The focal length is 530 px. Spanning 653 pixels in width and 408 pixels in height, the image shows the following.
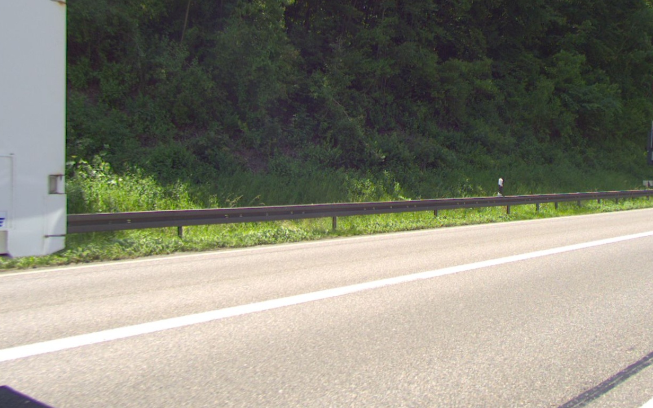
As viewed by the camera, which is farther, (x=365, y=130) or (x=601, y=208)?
(x=365, y=130)

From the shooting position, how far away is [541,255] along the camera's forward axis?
376 inches

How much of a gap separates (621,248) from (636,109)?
3790 cm

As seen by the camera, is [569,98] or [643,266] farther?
[569,98]

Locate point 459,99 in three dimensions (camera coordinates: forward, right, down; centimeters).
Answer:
(2888, 740, -558)

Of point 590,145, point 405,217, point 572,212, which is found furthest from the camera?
point 590,145

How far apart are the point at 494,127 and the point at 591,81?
17598 millimetres

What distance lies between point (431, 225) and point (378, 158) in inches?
240

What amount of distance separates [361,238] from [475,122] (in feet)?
64.8

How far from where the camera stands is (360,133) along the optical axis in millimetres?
20064

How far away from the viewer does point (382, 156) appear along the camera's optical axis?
63.9 feet

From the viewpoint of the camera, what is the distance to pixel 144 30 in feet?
7.14

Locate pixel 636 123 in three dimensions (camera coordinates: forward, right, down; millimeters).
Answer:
(42137, 25041, -6287)

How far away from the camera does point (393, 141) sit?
21462 millimetres

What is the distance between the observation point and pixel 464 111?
3095 centimetres

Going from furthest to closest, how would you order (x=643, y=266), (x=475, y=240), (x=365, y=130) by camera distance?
(x=365, y=130), (x=475, y=240), (x=643, y=266)

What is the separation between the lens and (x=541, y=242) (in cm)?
1143

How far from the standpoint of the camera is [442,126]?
29.3 m

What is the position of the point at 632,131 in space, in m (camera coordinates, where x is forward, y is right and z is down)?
(45.24, 26.52, -6.03)

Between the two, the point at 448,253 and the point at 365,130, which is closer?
the point at 448,253

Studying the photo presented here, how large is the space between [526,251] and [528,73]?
3157 centimetres

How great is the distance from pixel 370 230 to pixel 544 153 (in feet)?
70.3

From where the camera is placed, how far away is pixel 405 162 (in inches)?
835
